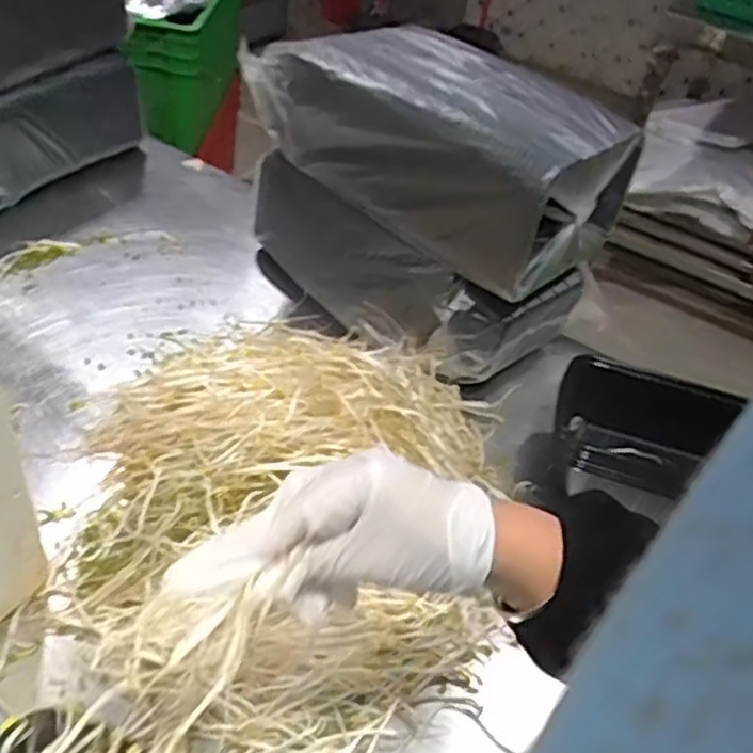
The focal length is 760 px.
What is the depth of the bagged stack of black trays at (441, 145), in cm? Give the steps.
Endpoints: (240, 46), (610, 229)
Real size ≈ 38.7 cm
Size in the image = sqrt((610 - 240)^2 + (229 - 46)^2) = 413 px
Distance from the camera = focal length * real size / size in the image = 760 * 38.7 / 413 = 71.2 cm
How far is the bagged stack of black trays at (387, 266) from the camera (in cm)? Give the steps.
Endpoints: (255, 211), (561, 331)
Real size ≈ 34.2 cm
Size in the image = sqrt((561 - 255)^2 + (331 - 211)^2) = 329 px
Distance from the camera = focal length * real size / size in the image = 760 * 34.2 / 329 = 79.0 cm
